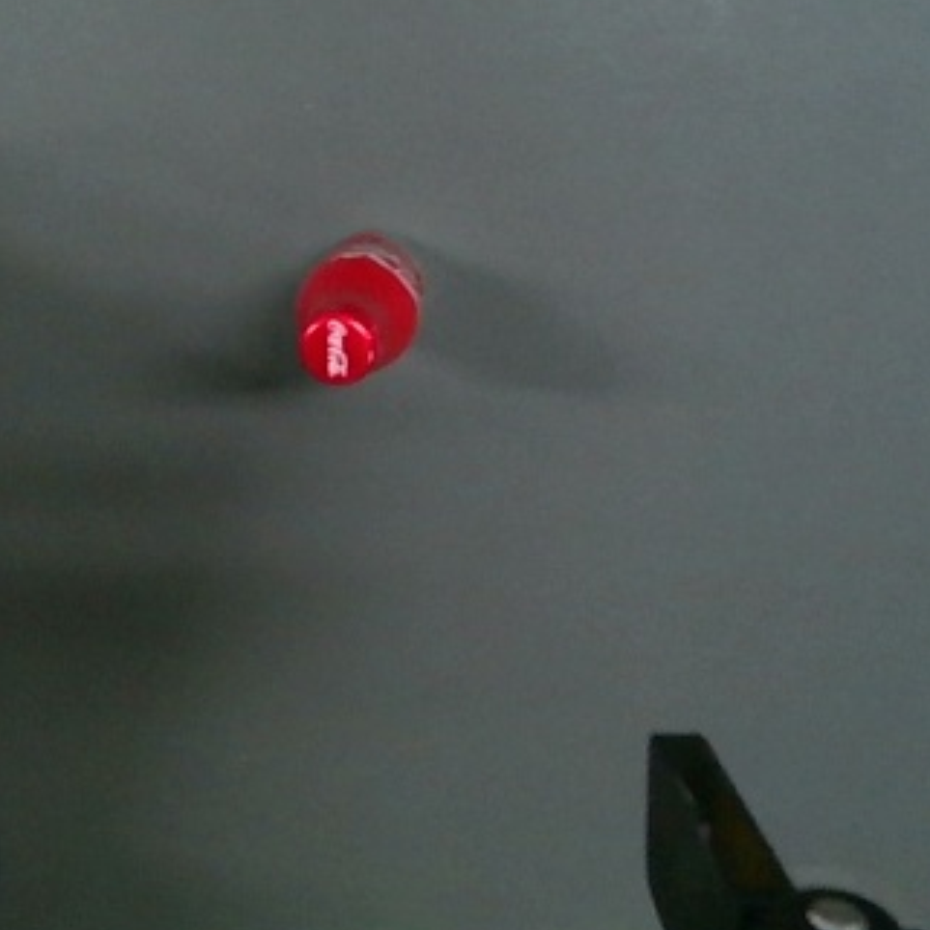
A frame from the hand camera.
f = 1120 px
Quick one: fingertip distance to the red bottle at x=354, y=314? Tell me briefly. 264 mm.
